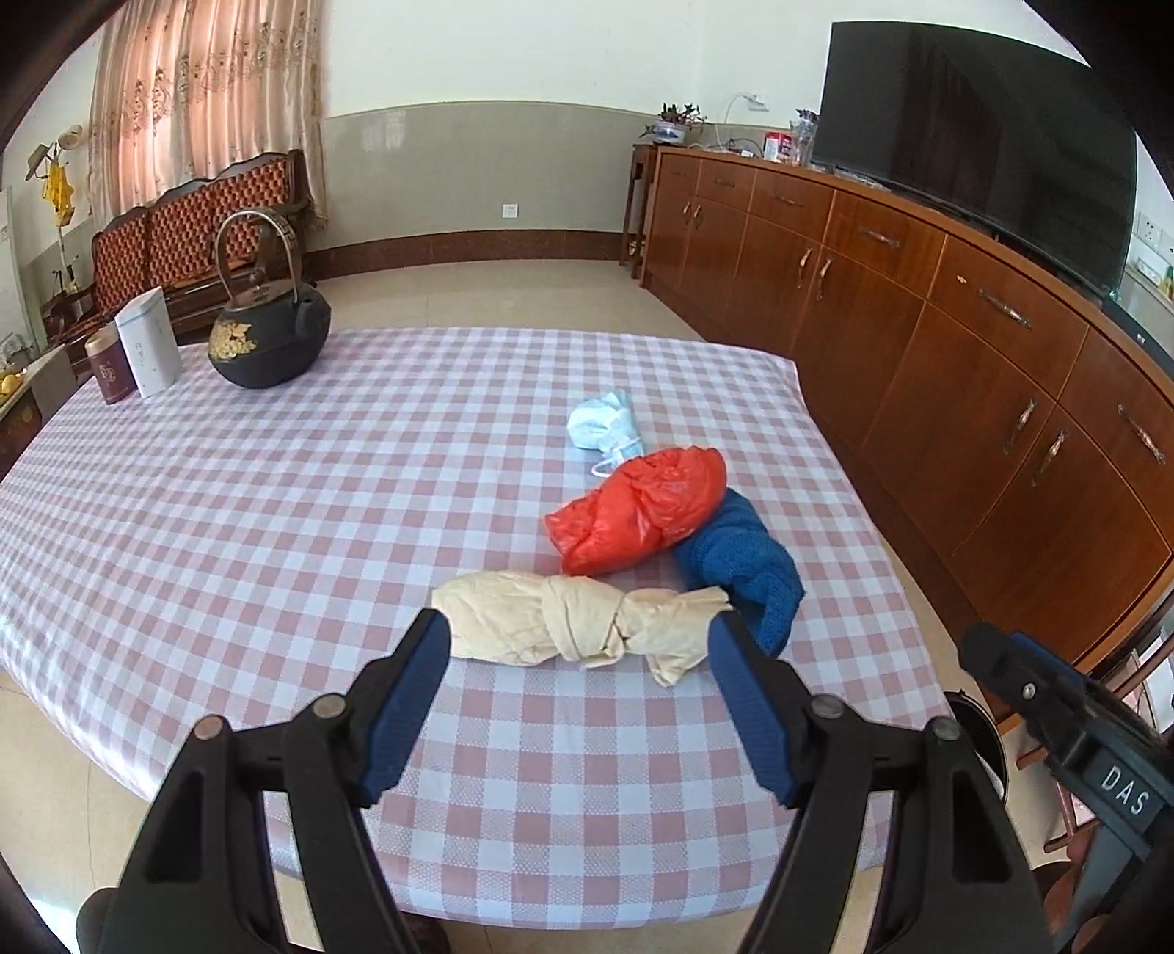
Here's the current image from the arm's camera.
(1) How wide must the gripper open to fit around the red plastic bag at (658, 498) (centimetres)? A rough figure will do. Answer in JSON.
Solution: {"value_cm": 5}
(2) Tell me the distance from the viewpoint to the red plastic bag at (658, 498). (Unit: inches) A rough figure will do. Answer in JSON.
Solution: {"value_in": 8}
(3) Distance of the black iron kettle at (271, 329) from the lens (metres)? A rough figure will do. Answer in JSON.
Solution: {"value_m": 0.34}
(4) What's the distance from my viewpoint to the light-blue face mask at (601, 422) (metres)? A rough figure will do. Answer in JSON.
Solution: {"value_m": 0.31}
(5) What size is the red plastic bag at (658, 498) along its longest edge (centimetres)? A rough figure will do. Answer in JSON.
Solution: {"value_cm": 10}
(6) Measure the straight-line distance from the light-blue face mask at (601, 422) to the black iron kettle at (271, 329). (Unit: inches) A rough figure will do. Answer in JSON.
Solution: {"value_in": 13}
